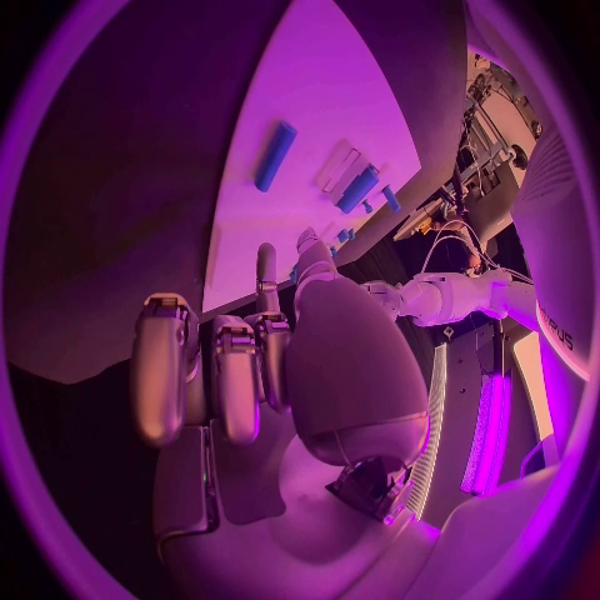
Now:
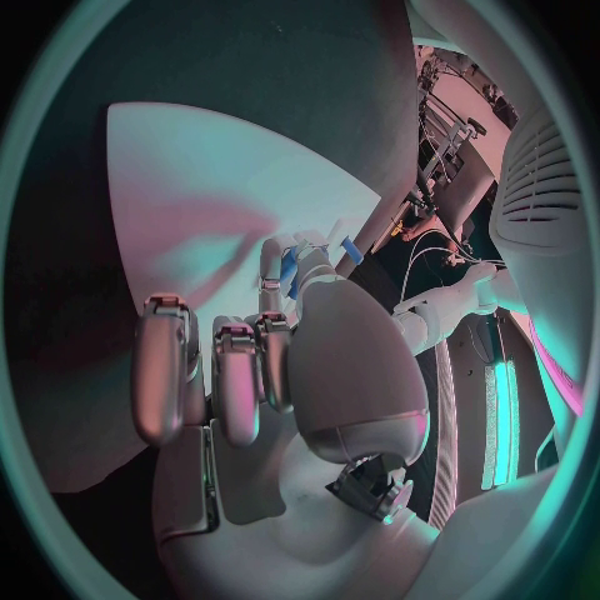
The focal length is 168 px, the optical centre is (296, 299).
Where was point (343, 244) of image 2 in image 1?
[384, 191]
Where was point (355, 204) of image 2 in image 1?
[402, 157]
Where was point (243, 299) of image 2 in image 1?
[305, 187]
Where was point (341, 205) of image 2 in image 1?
[394, 149]
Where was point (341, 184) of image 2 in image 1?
[399, 129]
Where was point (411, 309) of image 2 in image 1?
[430, 281]
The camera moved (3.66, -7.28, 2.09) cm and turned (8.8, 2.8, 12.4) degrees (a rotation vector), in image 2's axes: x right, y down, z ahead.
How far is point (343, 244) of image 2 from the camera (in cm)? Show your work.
Match in image 1: (384, 191)
Lens distortion: too large to triangulate
Depth ≈ 26.7 cm
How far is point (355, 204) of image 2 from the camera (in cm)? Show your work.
Match in image 1: (402, 157)
Lens distortion: too large to triangulate
Depth ≈ 21.7 cm
